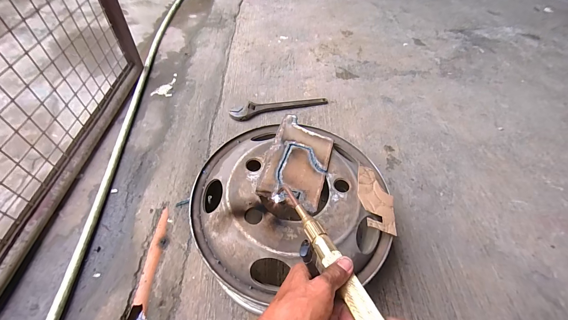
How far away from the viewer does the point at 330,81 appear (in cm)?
116.2

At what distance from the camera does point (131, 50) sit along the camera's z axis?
1.03m

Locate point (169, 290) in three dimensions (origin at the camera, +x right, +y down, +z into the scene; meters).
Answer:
(-0.263, 0.300, 0.596)

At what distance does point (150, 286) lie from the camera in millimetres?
594

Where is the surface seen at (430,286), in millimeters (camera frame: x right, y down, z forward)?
(362, 314, 644)

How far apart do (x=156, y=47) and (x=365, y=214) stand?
1226 millimetres

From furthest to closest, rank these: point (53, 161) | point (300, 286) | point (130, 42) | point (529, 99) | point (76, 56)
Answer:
point (529, 99) > point (130, 42) > point (76, 56) > point (53, 161) > point (300, 286)

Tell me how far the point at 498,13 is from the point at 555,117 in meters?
1.13

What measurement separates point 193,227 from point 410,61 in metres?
1.30

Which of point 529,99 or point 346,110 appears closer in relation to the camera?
point 346,110

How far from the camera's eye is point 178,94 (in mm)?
1020

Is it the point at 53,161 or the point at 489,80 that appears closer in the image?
the point at 53,161

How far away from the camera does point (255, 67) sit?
1184 millimetres

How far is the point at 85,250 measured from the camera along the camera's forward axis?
63.3 centimetres

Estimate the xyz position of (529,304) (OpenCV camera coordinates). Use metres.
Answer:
(0.598, 0.353, 0.634)

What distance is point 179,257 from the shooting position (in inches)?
25.30

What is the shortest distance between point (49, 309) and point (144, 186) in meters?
0.33

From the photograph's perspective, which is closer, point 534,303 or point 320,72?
point 534,303

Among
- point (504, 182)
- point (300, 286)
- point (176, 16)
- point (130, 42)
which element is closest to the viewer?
point (300, 286)

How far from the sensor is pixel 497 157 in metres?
0.94

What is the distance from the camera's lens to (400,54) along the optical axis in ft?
4.43

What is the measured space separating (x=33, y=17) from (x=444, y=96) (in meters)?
1.42

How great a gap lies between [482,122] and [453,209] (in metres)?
0.49
